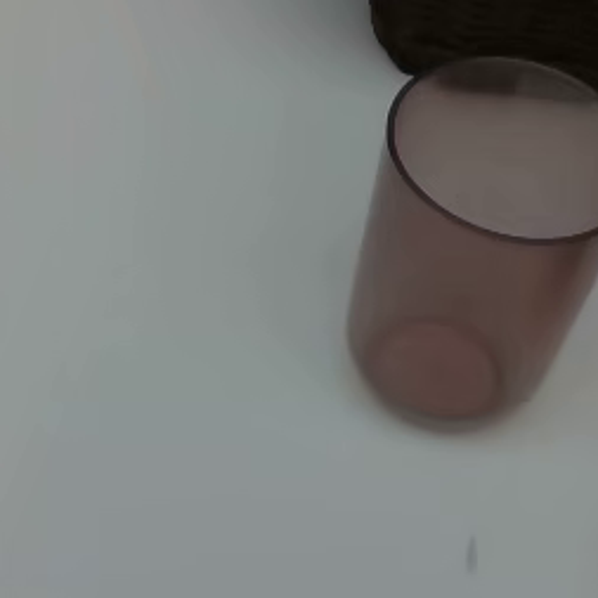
<question>What's the minimum gripper opening that fits around the mauve cup? Report lengths in inches.</question>
<answer>2.6 inches</answer>
<question>please estimate depth for the mauve cup
Report lengths in inches.</question>
<answer>14.0 inches</answer>
<question>What is the longest dimension of the mauve cup? Report lengths in inches.</question>
<answer>4.3 inches</answer>
